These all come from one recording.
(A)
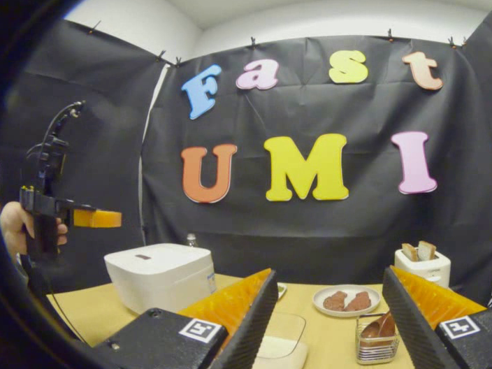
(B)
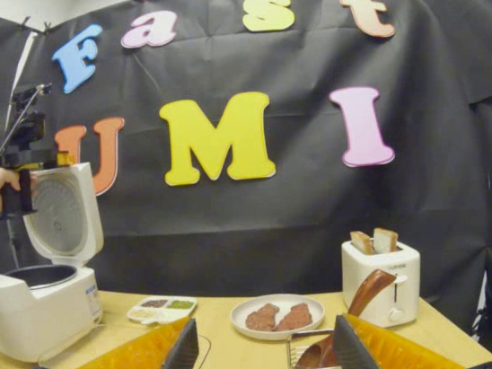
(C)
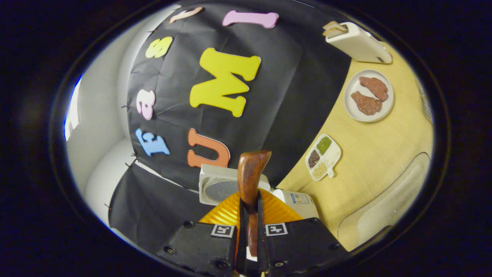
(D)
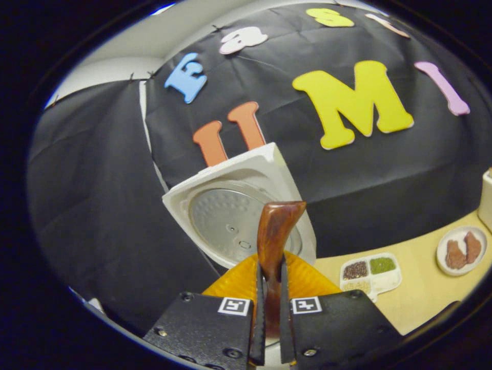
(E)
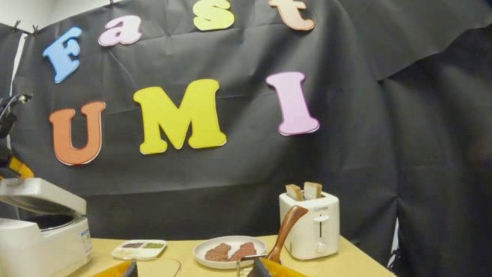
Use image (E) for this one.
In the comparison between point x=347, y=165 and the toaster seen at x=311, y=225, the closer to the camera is the toaster seen at x=311, y=225.
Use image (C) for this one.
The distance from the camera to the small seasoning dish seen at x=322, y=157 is 38.7 centimeters.
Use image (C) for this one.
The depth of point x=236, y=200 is 11.0 centimeters.
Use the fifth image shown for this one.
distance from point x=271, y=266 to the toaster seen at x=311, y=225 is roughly 43.2 centimeters
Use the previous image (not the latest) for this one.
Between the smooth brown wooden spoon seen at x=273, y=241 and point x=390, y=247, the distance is 47.4 centimeters.
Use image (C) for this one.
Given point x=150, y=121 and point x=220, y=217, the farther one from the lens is point x=150, y=121.
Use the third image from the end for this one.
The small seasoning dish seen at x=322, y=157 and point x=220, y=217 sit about 43.1 centimeters from each other.
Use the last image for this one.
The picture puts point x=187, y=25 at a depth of 103.3 centimeters.
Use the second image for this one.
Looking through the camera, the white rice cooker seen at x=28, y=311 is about 31.7 centimeters away.
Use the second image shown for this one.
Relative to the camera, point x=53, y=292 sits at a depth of 39.0 centimeters.
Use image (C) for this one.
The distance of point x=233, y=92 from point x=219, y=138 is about 27.7 centimeters.
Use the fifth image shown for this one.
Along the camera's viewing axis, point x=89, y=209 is 78.6 centimeters out.
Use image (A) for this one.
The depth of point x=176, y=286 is 46.7 centimeters.
